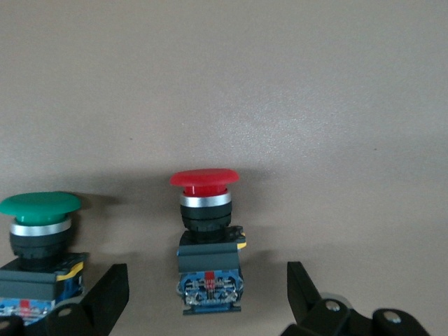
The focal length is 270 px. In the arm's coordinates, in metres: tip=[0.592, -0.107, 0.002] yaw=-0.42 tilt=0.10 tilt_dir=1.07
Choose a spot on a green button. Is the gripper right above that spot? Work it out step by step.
Green button: at (41, 234)
Spot straight below the gripper: (207, 267)
Gap right in the picture ≈ -0.090 m
Gap up in the picture ≈ 0.025 m
Picture right, in the arm's axes = (cos(yaw), sin(yaw)) = (cos(-0.42), sin(-0.42)) = (0.913, -0.408)
Picture up, in the arm's axes = (-sin(yaw), cos(yaw)) = (0.408, 0.913)
Move = gap right * picture right + gap up * picture up = -0.090 * (0.913, -0.408) + 0.025 * (0.408, 0.913) = (-0.072, 0.060) m
Target = tip + move = (0.592, -0.107) + (-0.072, 0.060) = (0.520, -0.047) m
Length of the move = sqrt((-0.072)^2 + 0.060^2) = 0.094 m
Lined up (within 0.02 m)? 0.094 >= 0.02, so no
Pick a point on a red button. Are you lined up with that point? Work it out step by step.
Red button: at (205, 231)
Spot straight below the gripper: (207, 267)
Gap right in the picture ≈ -0.001 m
Gap up in the picture ≈ 0.024 m
Picture right, in the arm's axes = (cos(yaw), sin(yaw)) = (cos(-0.42), sin(-0.42)) = (0.913, -0.408)
Picture up, in the arm's axes = (-sin(yaw), cos(yaw)) = (0.408, 0.913)
Move = gap right * picture right + gap up * picture up = -0.001 * (0.913, -0.408) + 0.024 * (0.408, 0.913) = (0.009, 0.022) m
Target = tip + move = (0.592, -0.107) + (0.009, 0.022) = (0.601, -0.085) m
Length of the move = sqrt(0.009^2 + 0.022^2) = 0.024 m
Lined up (within 0.02 m)? 0.024 >= 0.02, so no
